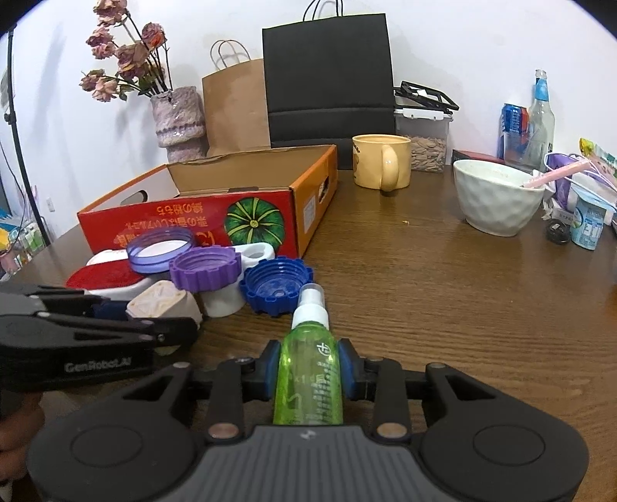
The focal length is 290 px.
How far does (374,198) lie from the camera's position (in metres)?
0.382

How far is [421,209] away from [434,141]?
0.740 ft

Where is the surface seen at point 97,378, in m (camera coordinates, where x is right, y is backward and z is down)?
(-0.093, -0.094, 0.044)

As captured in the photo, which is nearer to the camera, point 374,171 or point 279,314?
point 279,314

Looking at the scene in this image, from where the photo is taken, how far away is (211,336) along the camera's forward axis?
194mm

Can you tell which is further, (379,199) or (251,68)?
(251,68)

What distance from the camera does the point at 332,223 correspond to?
32.6 cm

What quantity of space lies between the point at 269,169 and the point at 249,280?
0.296 meters

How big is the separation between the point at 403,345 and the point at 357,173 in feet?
1.076

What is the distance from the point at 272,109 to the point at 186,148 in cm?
26.5

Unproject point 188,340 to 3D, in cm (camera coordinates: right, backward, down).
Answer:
(-7.8, -17.1, 4.0)

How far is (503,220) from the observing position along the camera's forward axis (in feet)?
0.831

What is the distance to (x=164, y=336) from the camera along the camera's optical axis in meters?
0.148

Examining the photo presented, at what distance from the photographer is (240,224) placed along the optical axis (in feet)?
0.813

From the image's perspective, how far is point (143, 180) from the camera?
0.418 metres

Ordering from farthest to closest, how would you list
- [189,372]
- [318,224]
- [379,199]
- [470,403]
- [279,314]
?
[379,199], [318,224], [279,314], [189,372], [470,403]

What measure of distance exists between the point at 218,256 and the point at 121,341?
11.0 cm

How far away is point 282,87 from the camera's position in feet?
1.560

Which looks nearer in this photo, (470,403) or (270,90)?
(470,403)

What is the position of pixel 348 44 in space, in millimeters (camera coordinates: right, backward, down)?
(70, -391, -424)

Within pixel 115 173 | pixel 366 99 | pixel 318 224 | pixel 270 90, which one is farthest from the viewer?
pixel 115 173

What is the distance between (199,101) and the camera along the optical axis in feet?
2.034

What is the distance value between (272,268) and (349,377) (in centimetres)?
13.3
